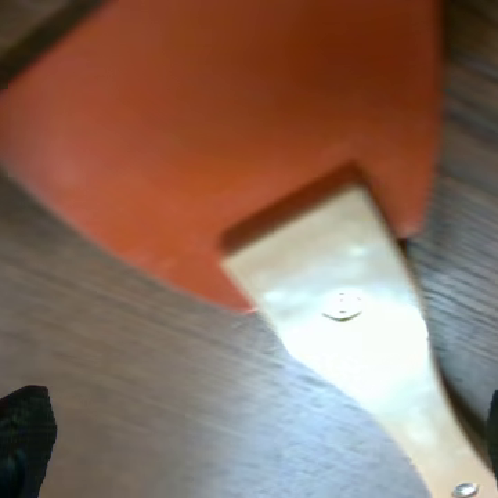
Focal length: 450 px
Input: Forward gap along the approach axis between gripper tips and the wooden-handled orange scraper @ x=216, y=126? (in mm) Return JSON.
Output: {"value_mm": 21}
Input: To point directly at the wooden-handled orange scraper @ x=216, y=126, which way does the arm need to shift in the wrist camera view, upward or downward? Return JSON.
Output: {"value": "up"}
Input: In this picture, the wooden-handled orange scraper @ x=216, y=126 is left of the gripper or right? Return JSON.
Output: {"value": "left"}
